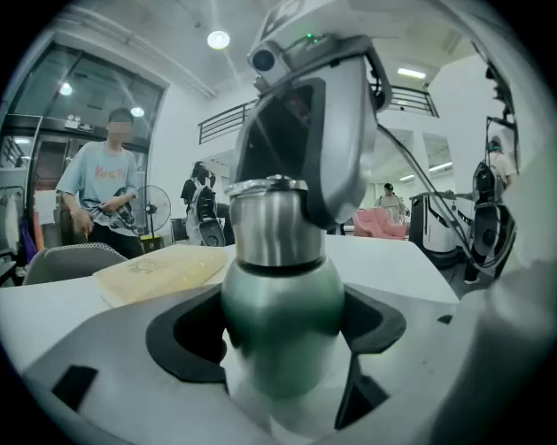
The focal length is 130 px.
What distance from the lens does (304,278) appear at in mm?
64

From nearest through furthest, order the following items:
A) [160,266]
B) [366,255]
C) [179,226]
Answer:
1. [160,266]
2. [366,255]
3. [179,226]

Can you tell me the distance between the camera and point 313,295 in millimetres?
62

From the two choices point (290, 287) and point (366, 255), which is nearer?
point (290, 287)

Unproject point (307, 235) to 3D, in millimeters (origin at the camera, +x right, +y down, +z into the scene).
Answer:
(15, 7, 67)

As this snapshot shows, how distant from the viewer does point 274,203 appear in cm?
6.1

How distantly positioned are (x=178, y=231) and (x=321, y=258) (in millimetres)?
3146

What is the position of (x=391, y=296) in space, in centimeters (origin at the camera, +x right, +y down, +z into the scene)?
(6.4, 4.2, 5.6)

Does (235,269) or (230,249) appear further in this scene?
(230,249)

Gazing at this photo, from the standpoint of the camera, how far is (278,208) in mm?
61

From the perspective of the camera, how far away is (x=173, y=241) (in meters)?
2.283

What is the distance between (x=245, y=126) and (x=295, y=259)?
0.328 feet

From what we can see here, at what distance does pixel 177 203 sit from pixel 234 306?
3.537m

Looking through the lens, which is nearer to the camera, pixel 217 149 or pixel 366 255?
pixel 366 255

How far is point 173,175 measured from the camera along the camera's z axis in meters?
2.546

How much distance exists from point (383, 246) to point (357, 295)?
0.391 metres

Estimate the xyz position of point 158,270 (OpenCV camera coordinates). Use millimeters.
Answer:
(-185, 74, 158)

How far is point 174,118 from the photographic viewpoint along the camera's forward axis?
91.00 inches

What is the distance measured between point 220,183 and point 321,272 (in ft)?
15.028

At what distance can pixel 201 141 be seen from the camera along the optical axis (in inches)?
120.34

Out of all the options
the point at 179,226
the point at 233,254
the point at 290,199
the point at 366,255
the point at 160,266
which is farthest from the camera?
the point at 179,226

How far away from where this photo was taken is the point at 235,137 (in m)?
2.709

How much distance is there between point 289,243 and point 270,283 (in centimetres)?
2.2
